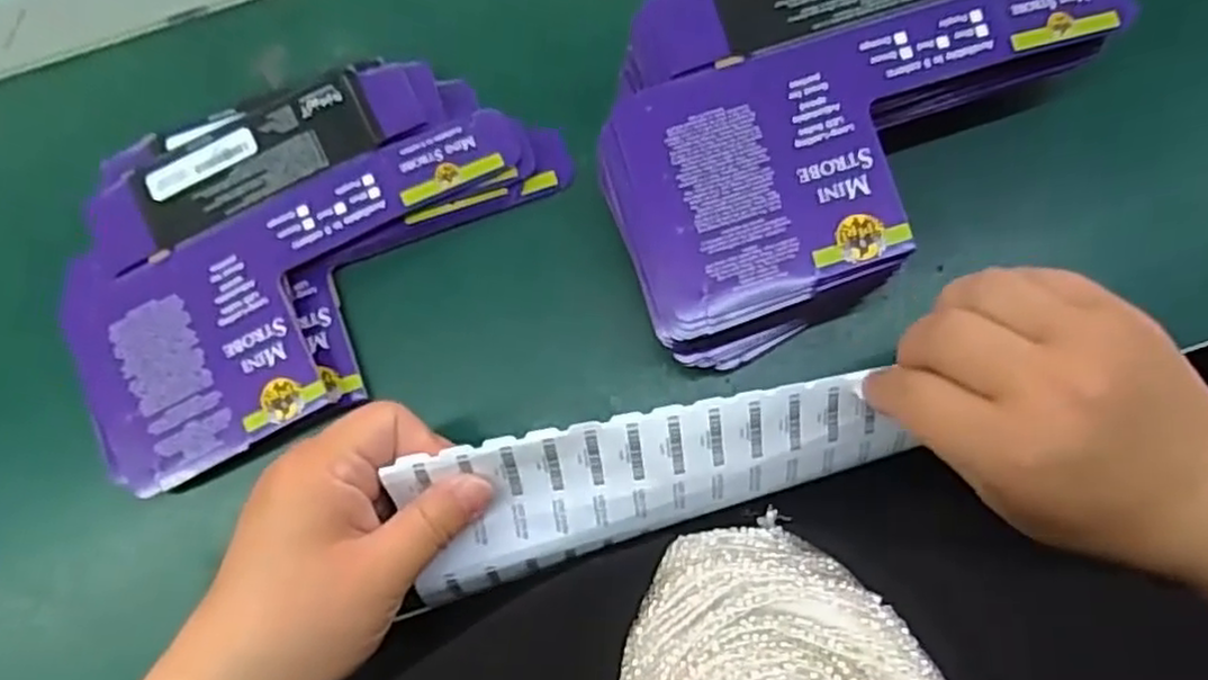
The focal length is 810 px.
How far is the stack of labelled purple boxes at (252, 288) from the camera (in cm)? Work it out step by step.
Edge pixels: (73, 362), (562, 138)
True span ≈ 24.1 cm
Span in pixels = sqrt((562 - 73)^2 + (362 - 138)^2) = 538 px
Distance = focal length * true span / span in pixels = 810 * 24.1 / 538 = 36.3 cm
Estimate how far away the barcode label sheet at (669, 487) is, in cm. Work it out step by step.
Edge pixels: (415, 585), (899, 426)
True span ≈ 20.1 cm
Span in pixels = sqrt((899 - 415)^2 + (585 - 426)^2) = 509 px
Distance = focal length * true span / span in pixels = 810 * 20.1 / 509 = 32.0 cm
